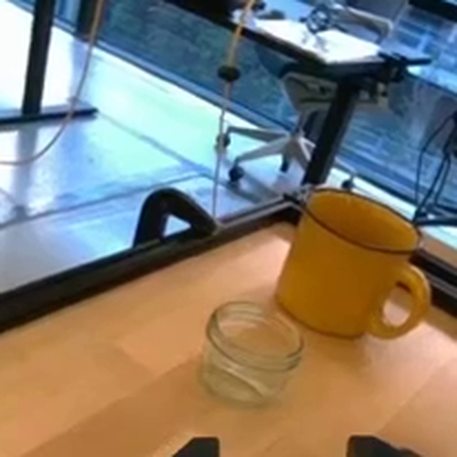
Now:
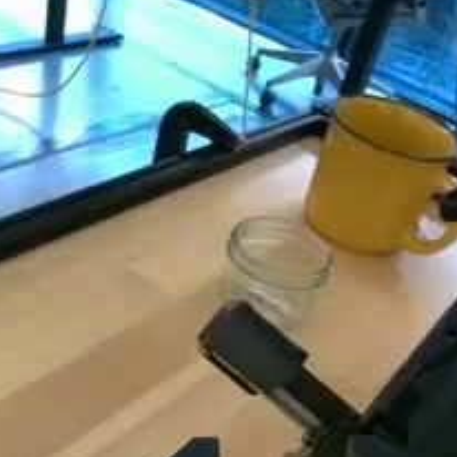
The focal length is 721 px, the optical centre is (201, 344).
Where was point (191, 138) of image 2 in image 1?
[171, 221]
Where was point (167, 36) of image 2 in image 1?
[141, 111]
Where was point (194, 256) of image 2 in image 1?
[173, 335]
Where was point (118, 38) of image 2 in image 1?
[94, 111]
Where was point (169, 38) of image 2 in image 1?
[143, 113]
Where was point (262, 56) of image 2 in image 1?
[232, 133]
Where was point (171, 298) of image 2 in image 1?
[153, 375]
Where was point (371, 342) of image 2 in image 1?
[339, 421]
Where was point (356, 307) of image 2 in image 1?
[324, 387]
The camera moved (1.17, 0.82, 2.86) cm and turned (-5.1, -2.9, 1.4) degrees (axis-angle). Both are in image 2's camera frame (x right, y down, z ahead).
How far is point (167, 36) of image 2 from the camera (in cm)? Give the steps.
Same point in image 1: (141, 111)
Lens distortion: small
Corrected for the turn = (141, 111) rotated by (5.1, 2.9, -1.4) degrees = (170, 40)
Disparity in y = 40 - 36 = 4 px, too small to triangulate
Estimated depth ≈ 353.8 cm
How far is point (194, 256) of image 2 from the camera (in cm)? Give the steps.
Same point in image 1: (173, 335)
Lens distortion: small
Corrected for the turn = (173, 335) rotated by (5.1, 2.9, -1.4) degrees = (208, 271)
Disparity in y = 271 - 256 = 15 px
Pixels from centre = 271 - 344 = -73 px
Depth = (focal length × move down - pixels from centre × move ahead) / disparity = (721 × 0.82 - (-73) × 2.86) / 15 = (591.22 - (-208.78)) / 15 = 800 / 15 = 53.3 cm
